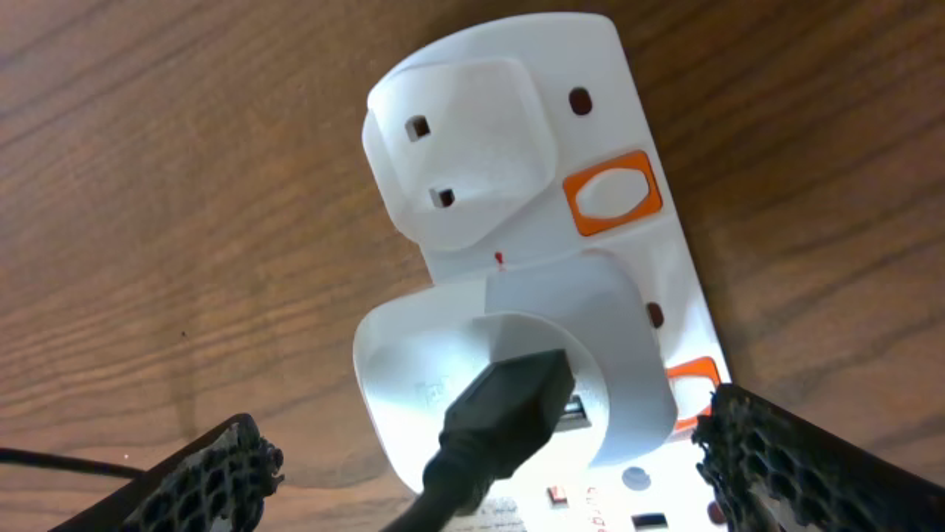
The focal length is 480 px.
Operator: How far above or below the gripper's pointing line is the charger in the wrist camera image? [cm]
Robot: up by 2.4cm
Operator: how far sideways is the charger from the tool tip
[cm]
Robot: right by 0.5cm
